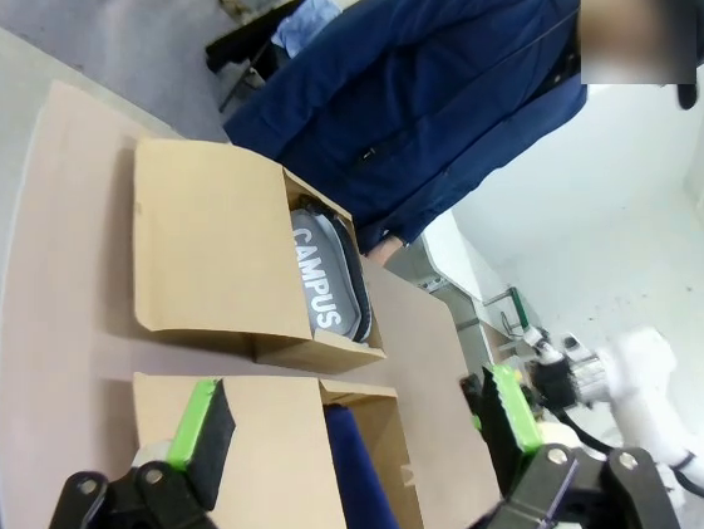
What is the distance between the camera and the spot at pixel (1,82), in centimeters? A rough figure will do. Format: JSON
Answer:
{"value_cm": 102}
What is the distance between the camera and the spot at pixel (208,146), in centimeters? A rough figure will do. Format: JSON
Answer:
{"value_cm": 49}
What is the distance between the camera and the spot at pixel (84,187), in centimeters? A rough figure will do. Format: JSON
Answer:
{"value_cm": 39}
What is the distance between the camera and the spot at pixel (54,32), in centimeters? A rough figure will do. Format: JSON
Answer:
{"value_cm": 128}
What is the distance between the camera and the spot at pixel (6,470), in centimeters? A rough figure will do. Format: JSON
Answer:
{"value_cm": 23}
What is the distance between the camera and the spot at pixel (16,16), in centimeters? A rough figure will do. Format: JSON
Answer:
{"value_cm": 113}
